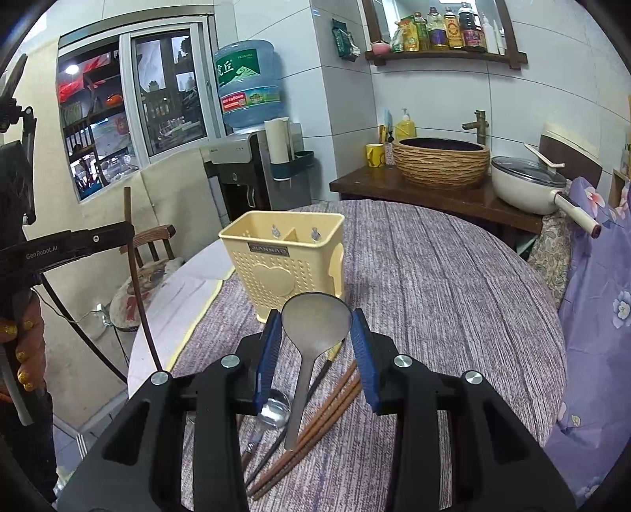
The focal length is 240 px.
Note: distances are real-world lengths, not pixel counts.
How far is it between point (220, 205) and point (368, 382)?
1.172 meters

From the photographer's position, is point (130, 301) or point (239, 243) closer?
point (239, 243)

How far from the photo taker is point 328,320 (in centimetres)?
12.5

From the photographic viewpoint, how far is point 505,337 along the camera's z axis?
246 mm

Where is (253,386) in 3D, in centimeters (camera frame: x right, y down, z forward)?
(-2.0, 4.2, 6.6)

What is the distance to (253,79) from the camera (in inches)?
28.32

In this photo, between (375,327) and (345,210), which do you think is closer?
(375,327)

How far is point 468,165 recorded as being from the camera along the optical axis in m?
0.611

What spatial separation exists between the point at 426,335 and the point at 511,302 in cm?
17.0

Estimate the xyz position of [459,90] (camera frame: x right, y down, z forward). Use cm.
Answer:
(62.1, -71.4, 73.7)

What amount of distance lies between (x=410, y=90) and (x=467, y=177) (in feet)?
1.885

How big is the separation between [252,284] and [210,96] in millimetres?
1077

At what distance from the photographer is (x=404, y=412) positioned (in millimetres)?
52

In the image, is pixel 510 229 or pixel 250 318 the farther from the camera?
pixel 510 229

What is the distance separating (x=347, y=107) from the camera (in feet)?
2.930

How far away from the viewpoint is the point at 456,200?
63.0 centimetres

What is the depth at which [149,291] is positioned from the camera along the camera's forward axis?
63.6 centimetres

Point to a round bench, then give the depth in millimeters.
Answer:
(454, 284), 353 millimeters

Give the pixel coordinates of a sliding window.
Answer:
(134, 110)
